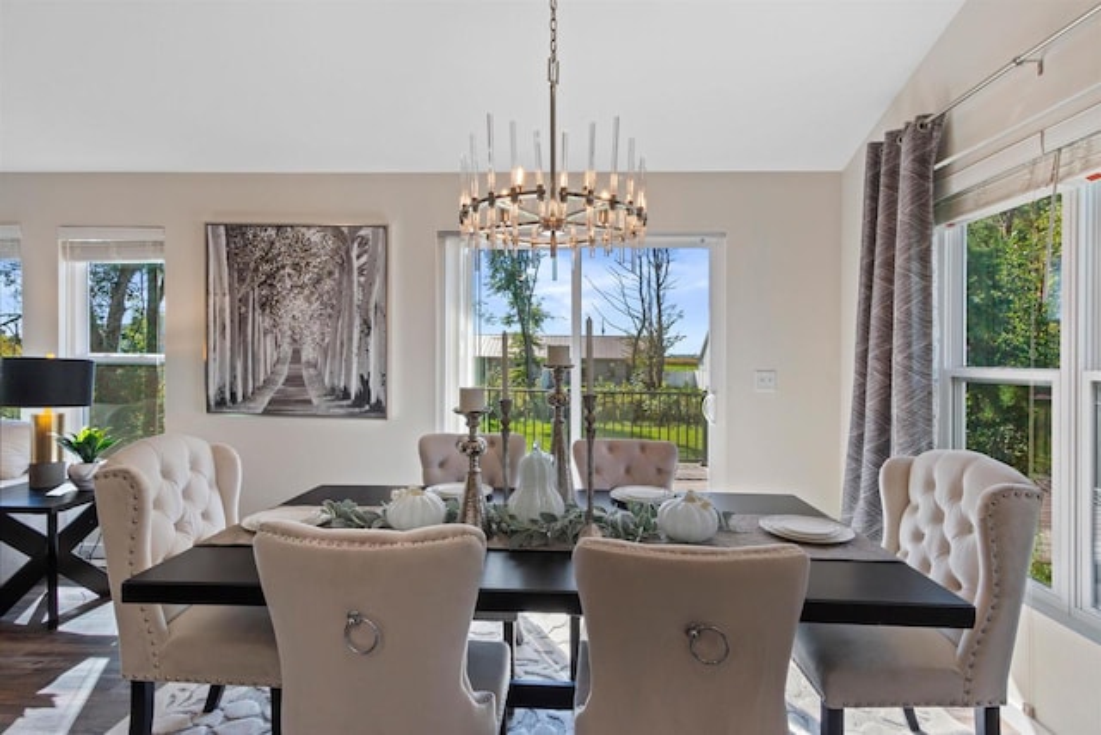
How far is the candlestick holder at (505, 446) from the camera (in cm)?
183.4
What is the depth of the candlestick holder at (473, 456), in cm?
169.6
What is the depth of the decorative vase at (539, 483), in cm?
175.1
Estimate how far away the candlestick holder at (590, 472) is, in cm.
164.4
